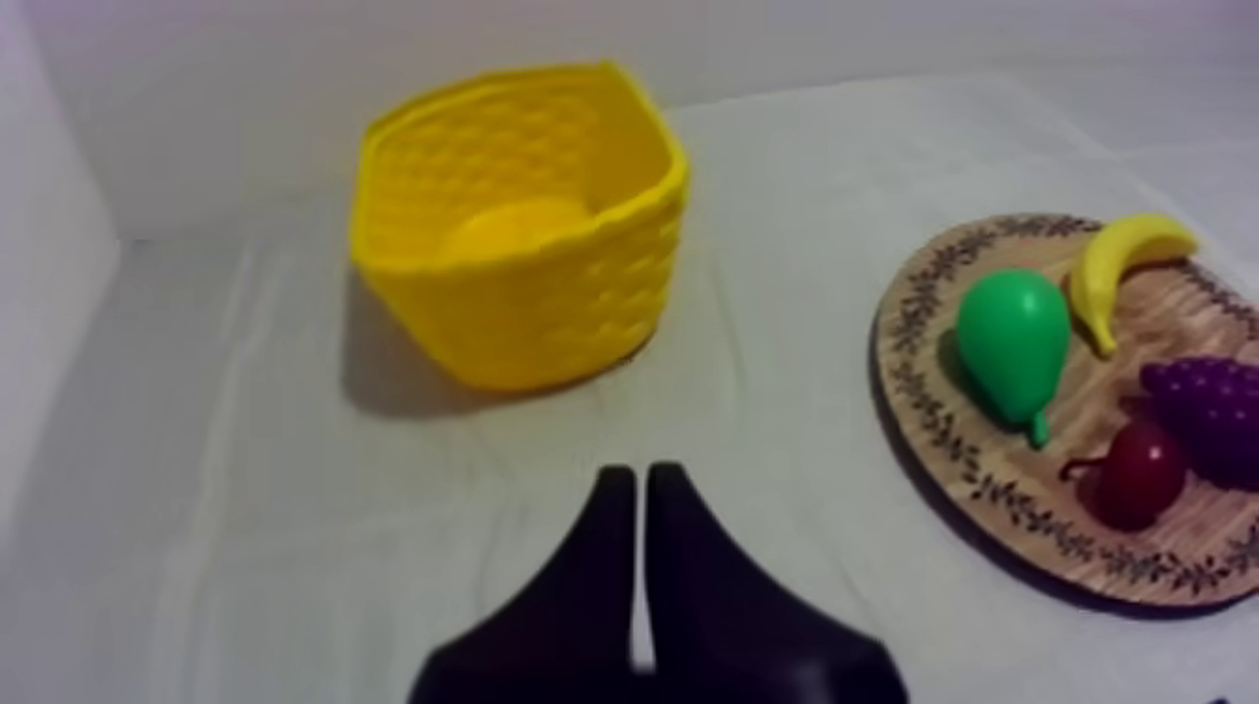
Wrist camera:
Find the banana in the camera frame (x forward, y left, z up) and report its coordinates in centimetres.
(42.2, -37.3, 8.5)
